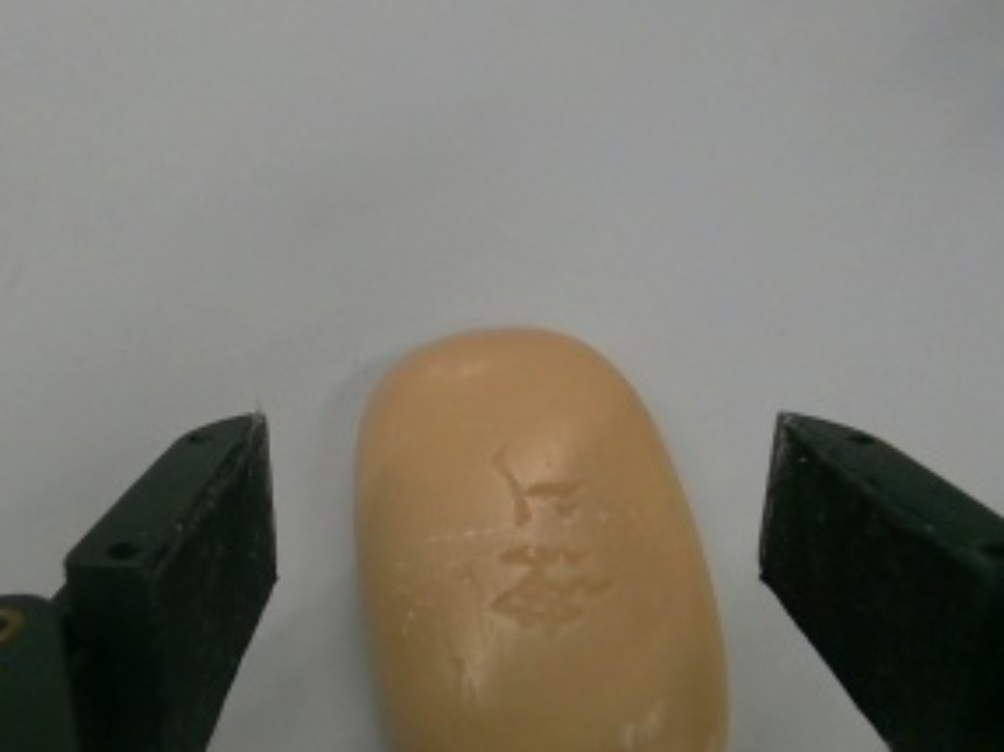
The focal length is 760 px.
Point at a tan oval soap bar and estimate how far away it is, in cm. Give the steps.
Pixel: (536, 596)
Endpoints: (370, 617), (701, 562)
Size in the image = √((701 - 370)² + (617 - 562)²) = 336 px
Real size ≈ 5.4 cm
Depth = focal length × real size / size in the image = 760 × 5.4 / 336 = 12.2 cm
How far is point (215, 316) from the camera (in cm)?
16.8
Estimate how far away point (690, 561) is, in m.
0.122
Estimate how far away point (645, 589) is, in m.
0.117
